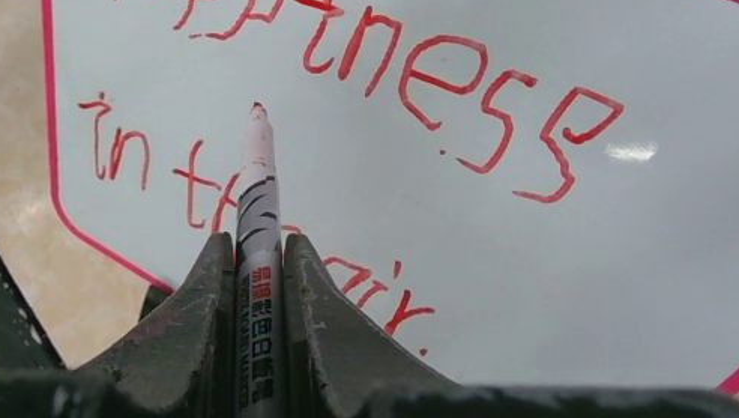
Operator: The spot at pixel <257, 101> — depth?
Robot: 0.287 metres
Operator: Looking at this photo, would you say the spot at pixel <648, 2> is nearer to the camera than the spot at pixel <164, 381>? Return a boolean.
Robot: false
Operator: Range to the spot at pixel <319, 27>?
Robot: 0.253 metres
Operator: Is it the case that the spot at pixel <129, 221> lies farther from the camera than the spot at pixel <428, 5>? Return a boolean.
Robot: true
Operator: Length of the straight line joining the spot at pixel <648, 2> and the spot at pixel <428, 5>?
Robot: 0.069 metres
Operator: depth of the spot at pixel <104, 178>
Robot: 0.363 metres
